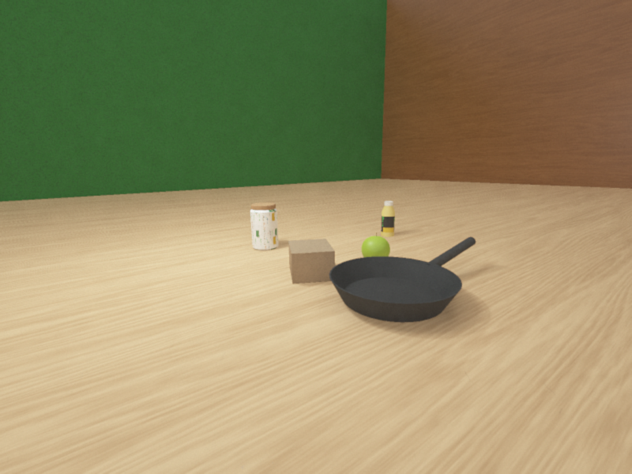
Measured from the camera, the box seen at (310, 260) is 64 cm away.
Along the camera's viewing axis, the spot at pixel (347, 392) is 34 cm out.
The bottle seen at (388, 220) sits 103 cm from the camera.
The depth at the pan seen at (398, 285) is 62 cm.
The spot at pixel (393, 222) has a depth from the camera of 104 cm.
The spot at pixel (415, 248) lies at roughly 90 cm from the camera.
Comparing the spot at pixel (457, 312) with the jar seen at (264, 226), the object at greater depth is the jar seen at (264, 226).
The z-distance from the camera to the spot at pixel (311, 248) is 67 cm.
